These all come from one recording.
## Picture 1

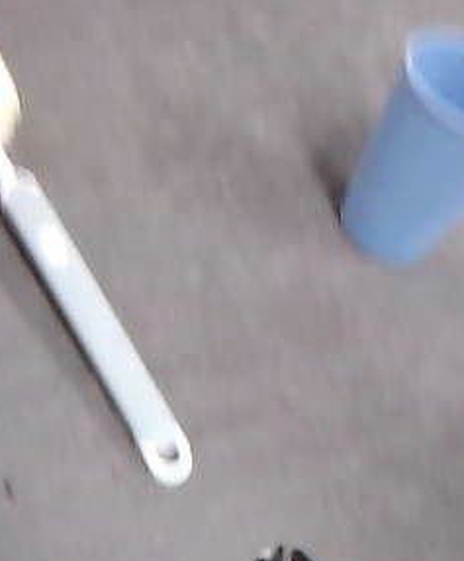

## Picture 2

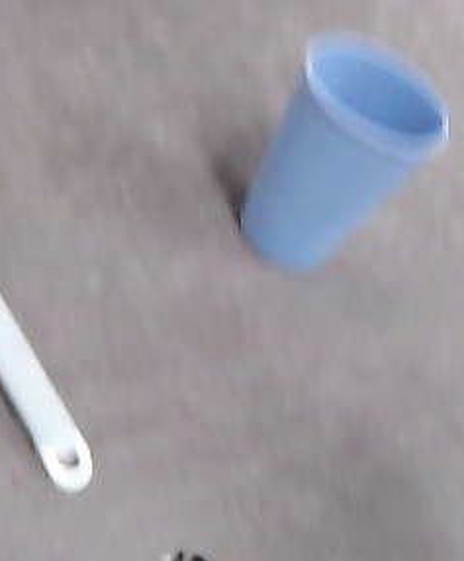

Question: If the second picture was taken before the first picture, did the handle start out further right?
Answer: no

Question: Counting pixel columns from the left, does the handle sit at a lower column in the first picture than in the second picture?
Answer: no

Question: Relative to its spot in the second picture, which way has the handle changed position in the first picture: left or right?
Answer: right

